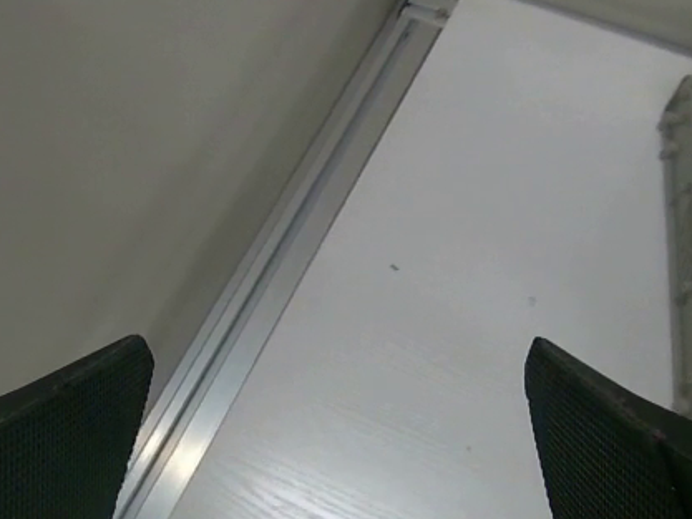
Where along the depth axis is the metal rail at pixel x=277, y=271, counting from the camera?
Around 48.0 cm

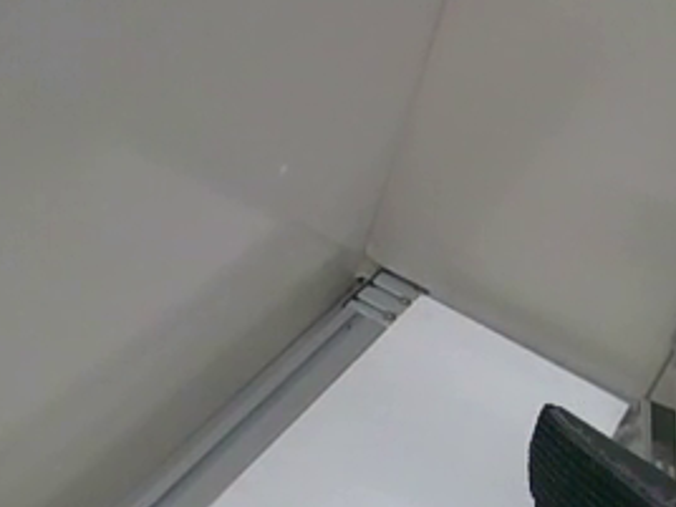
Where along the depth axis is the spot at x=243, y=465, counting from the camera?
Around 65.6 cm

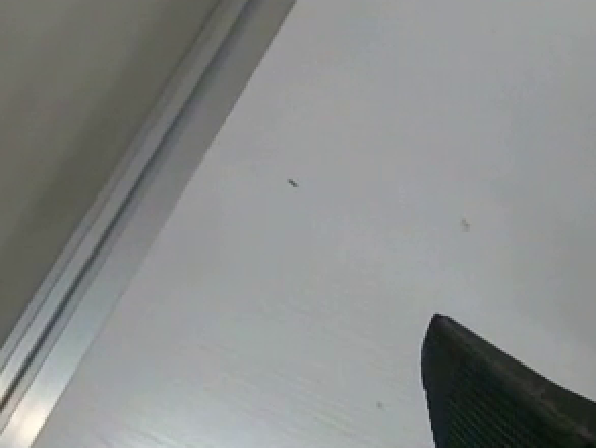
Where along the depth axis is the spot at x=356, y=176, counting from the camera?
Around 47.5 cm

